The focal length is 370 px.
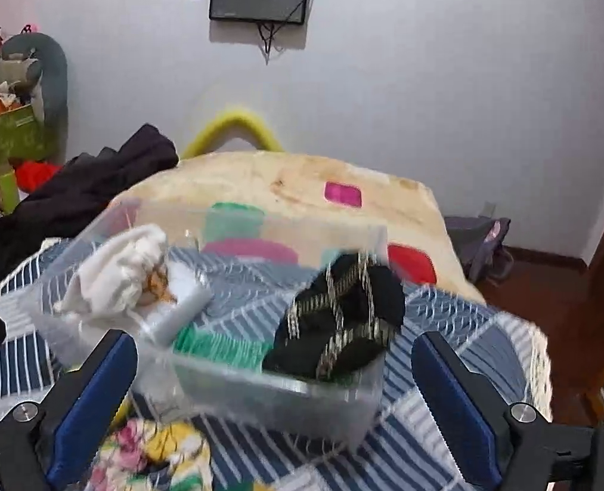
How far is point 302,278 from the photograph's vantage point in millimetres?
351

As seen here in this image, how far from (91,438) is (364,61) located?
1603mm

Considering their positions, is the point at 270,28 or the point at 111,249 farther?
the point at 270,28

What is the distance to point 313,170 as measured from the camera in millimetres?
897

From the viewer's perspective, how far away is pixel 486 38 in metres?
1.300

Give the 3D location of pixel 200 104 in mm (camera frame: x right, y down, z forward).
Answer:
(-446, -634, 1524)

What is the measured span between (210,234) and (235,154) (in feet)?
2.015

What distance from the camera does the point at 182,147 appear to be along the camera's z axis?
162.8cm

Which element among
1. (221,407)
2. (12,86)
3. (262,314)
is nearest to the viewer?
(221,407)

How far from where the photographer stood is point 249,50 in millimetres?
1399

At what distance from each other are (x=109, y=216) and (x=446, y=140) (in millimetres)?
1581

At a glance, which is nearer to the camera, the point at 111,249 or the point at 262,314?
the point at 111,249

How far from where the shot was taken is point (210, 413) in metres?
0.232

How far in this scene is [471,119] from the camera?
1.503 meters

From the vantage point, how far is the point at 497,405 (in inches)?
2.90

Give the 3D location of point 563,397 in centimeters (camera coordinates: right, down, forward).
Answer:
(102.1, 58.1, 106.7)

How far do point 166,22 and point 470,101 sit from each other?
1403 mm

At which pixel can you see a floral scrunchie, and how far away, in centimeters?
(151, 482), 17.0 centimeters
